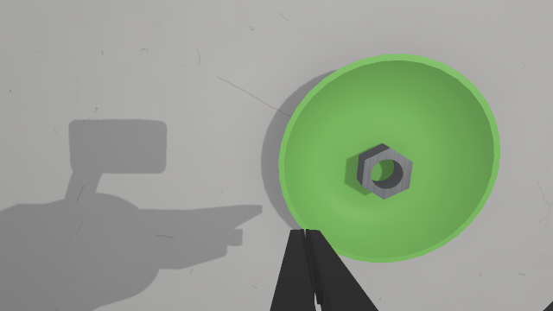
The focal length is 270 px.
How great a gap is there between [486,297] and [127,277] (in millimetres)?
247

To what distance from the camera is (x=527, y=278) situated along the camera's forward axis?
17.8cm

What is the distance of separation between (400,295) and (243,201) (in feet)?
0.410

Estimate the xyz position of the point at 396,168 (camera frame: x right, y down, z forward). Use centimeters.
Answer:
(6.9, 0.8, 15.9)

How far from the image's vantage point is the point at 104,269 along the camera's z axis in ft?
0.640

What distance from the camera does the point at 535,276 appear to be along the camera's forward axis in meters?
0.177

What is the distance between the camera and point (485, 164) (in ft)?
0.471

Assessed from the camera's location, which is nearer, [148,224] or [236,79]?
[236,79]

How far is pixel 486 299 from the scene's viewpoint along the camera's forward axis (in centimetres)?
18.3

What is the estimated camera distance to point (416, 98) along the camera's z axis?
0.489ft

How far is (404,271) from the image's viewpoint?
0.182m

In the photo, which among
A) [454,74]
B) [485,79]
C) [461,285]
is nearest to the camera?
[454,74]

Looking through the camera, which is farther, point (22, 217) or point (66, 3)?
point (22, 217)

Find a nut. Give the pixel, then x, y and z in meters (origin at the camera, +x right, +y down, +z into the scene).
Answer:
(391, 182), at (0.066, 0.016, 0.156)

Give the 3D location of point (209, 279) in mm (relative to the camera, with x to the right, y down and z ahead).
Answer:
(-47, 87, 192)

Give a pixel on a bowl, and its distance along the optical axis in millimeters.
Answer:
[408,123], 156 millimeters

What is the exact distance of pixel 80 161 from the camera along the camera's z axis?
17.7cm

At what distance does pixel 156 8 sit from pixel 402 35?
0.137 metres

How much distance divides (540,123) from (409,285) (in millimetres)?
125
